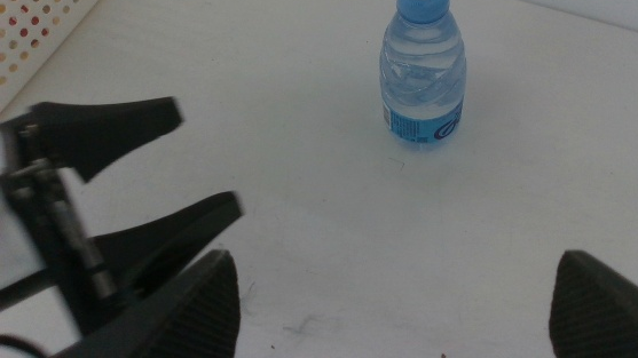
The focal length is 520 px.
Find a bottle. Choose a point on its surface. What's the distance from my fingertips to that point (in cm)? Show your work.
Where the fingertips would meet: at (391, 294), depth ≈ 11.9 cm
Bottle: at (424, 66), depth ≈ 35.6 cm
Ahead = object depth - fingertip depth = 35.6 - 11.9 = 23.7 cm
Right of the fingertips ≈ 3.8 cm
Down from the fingertips ≈ -9.3 cm
Total distance = √(ahead² + right² + down²) = √(23.7² + 3.8² + (-9.3)²) = 25.7 cm
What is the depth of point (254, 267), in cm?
40.5
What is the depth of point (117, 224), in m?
0.43
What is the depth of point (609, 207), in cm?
41.5
